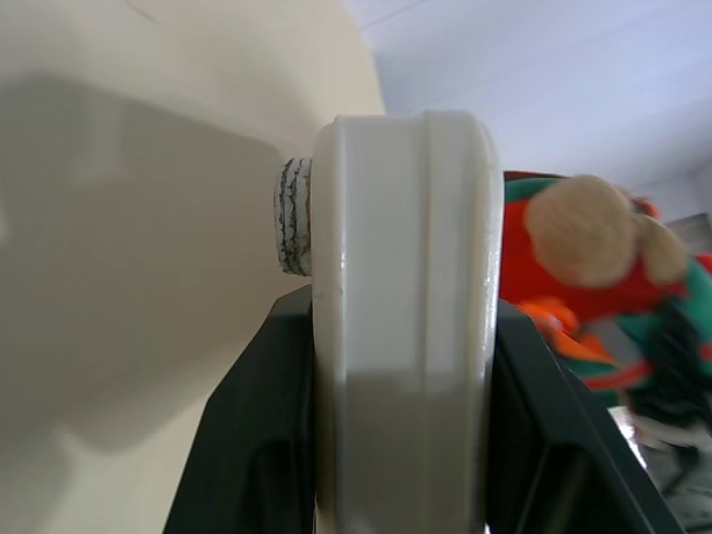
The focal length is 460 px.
Tell me the distance between the point at (407, 462) and the point at (383, 137).
A) 0.097 meters B) 0.047 meters C) 0.022 meters
B
Tell me the distance between the point at (364, 438) and the point at (318, 427).
0.007 meters
Tell me the distance between the point at (477, 294) and the point at (410, 481).
A) 0.029 meters B) 0.045 meters
A
